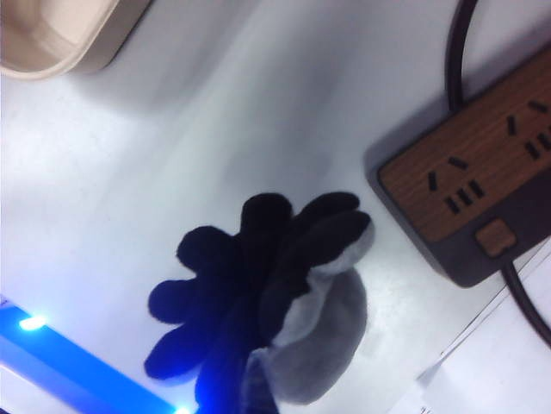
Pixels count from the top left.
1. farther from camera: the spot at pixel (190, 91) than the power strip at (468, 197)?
Yes.
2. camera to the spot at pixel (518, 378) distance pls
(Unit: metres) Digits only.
0.212
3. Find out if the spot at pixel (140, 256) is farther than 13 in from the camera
No.
